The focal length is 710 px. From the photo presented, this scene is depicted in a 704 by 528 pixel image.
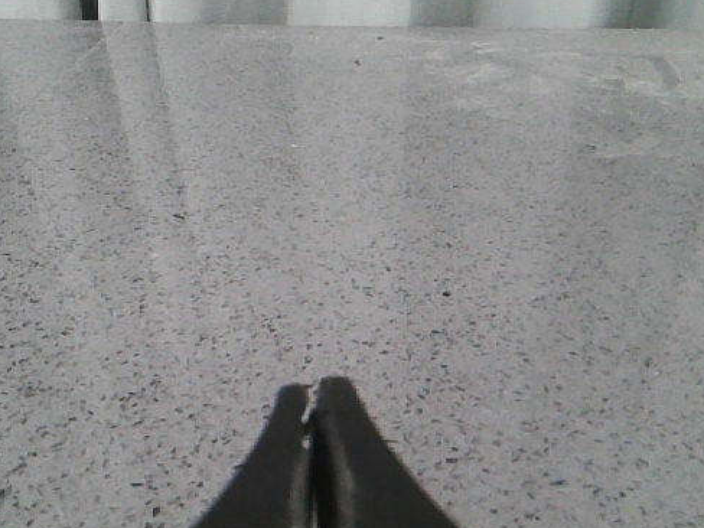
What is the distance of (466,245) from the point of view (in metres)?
0.306

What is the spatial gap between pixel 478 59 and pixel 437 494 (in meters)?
0.419

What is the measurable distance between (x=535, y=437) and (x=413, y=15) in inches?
19.48

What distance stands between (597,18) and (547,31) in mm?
51

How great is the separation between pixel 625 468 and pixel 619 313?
7.7 cm

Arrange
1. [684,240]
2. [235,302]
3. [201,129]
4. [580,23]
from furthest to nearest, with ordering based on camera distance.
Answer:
[580,23]
[201,129]
[684,240]
[235,302]

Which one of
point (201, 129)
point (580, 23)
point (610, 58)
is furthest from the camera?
point (580, 23)

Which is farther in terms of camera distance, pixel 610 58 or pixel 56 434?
pixel 610 58

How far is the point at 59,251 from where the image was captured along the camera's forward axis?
0.948 feet

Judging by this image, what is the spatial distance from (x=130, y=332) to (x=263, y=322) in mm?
46

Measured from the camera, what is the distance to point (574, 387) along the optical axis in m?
0.233

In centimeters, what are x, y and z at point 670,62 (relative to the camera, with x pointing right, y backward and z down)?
(23.8, -54.8, -15.2)

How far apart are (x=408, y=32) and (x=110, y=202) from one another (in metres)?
0.370

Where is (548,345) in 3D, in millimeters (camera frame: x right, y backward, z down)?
(67, -250, 28)

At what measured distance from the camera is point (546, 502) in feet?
0.634

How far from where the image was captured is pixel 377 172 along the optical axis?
0.368 meters

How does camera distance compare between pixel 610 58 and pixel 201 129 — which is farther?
pixel 610 58

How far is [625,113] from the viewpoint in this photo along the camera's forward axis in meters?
0.452

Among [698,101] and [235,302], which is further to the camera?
[698,101]

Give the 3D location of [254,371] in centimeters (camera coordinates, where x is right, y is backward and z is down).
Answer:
(-3.2, -23.2, 3.5)

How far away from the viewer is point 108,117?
16.59 inches

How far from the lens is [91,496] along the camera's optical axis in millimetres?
187

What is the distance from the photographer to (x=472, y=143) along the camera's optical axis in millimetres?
404
